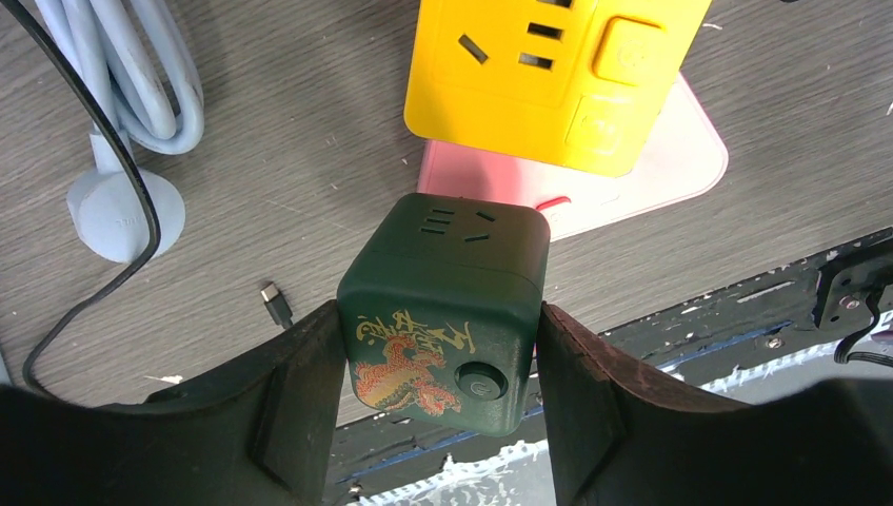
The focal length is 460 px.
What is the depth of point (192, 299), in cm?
23.7
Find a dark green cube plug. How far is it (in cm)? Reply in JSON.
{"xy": [444, 278], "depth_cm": 12.2}
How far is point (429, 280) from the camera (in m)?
0.121
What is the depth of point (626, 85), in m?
0.102
